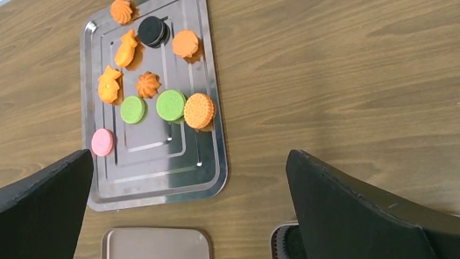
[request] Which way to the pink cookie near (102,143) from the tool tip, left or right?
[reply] left
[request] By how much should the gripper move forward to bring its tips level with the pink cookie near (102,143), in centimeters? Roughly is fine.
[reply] approx. 25 centimeters
